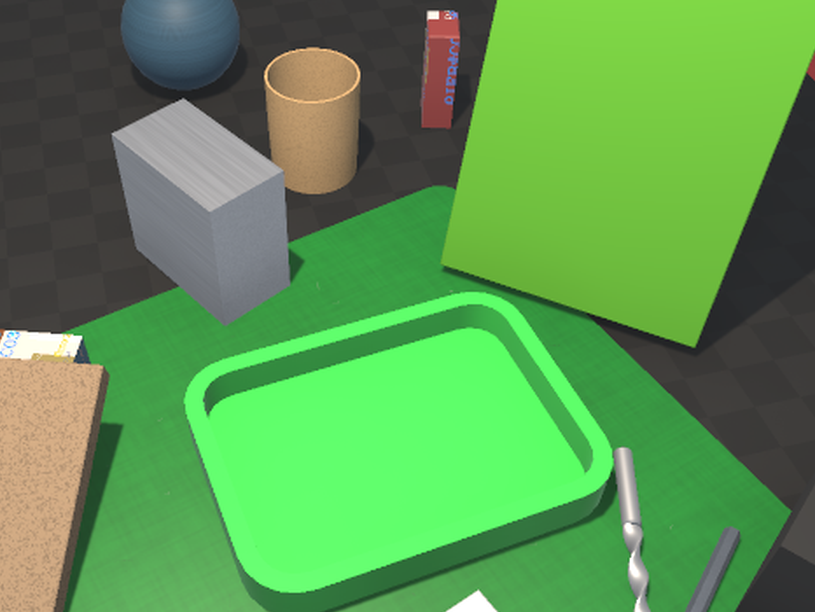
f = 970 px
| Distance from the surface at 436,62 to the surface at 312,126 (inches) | 3.4 |
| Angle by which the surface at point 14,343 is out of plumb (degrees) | 90 |
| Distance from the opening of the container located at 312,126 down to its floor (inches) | 2.1 |
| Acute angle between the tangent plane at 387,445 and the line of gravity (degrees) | 90 |
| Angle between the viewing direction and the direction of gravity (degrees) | 44 |
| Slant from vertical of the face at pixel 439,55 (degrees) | 0 |
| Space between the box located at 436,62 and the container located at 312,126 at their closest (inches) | 1.8 |
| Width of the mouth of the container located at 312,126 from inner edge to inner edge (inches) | 1.8 |
